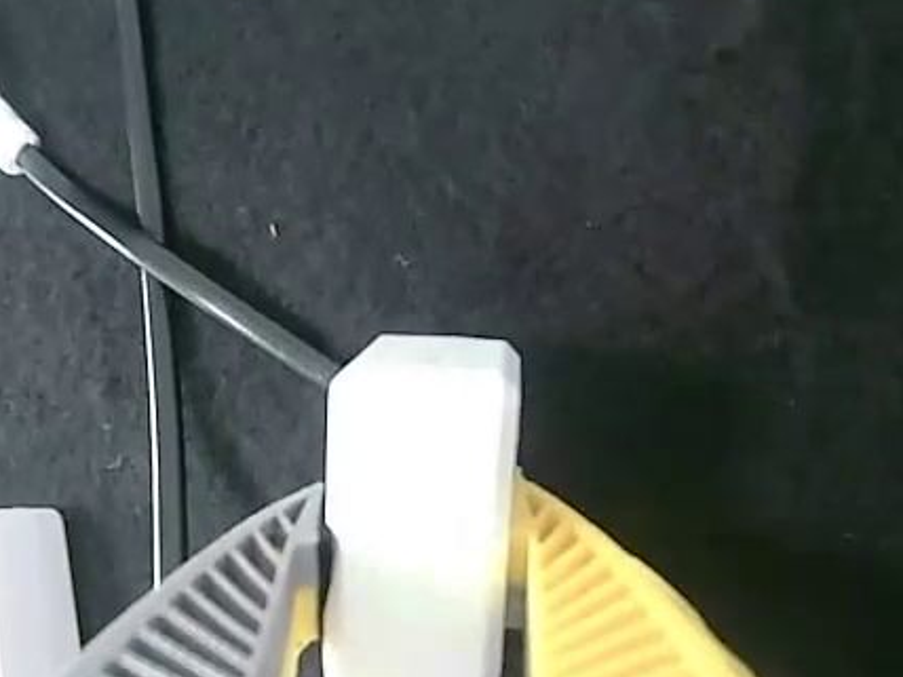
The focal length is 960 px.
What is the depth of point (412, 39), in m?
0.164
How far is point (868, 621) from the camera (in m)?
0.131
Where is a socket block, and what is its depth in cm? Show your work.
Location: (420, 551)
Edges: (332, 564), (507, 570)
Size in the image = sqrt((507 - 332)^2 + (570 - 564)^2) = 175 px
Real size ≈ 2.1 cm
Distance = focal length * real size / size in the image = 960 * 2.1 / 175 = 11.5 cm
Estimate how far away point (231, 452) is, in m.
0.172
